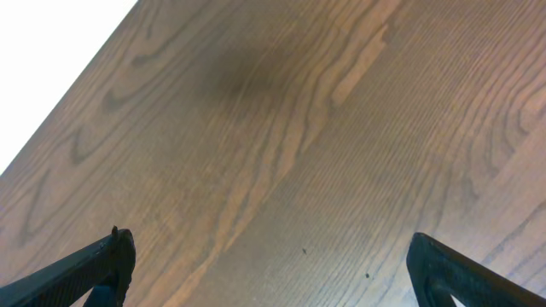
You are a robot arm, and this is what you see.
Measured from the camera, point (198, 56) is 15.4 inches away.
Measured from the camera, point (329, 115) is 13.4 inches away.
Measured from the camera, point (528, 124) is 11.7 inches away.
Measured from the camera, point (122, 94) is 16.0 inches away.
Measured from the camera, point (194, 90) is 15.1 inches away.
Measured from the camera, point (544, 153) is 11.4 inches away.
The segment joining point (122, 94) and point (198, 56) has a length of 5.0 inches.
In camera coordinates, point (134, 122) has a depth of 15.5 inches.
